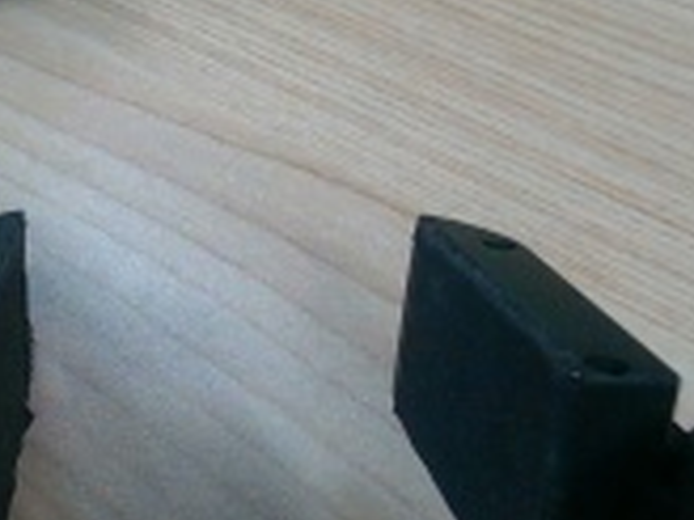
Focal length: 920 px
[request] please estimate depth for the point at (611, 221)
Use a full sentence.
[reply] Measured from the camera, the point at (611, 221) is 0.159 m away.
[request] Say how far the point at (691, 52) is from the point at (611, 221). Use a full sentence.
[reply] The vector from the point at (691, 52) to the point at (611, 221) has a length of 0.043 m.
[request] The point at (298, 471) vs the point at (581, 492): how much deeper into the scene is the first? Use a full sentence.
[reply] The distance from the camera to the point at (298, 471) minus the distance to the point at (581, 492) comes out to 0.052 m.
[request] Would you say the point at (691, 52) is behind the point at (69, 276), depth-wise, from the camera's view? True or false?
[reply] True.
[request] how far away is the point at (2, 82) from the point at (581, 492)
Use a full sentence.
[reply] The point at (2, 82) lies at a distance from the point at (581, 492) of about 0.126 m.
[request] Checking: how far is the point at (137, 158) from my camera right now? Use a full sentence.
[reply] The point at (137, 158) is at a depth of 0.154 m.
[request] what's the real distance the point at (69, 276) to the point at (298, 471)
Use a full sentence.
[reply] The distance of the point at (69, 276) from the point at (298, 471) is about 0.046 m.
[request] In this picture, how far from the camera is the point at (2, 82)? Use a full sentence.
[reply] Looking through the camera, the point at (2, 82) is about 0.160 m away.
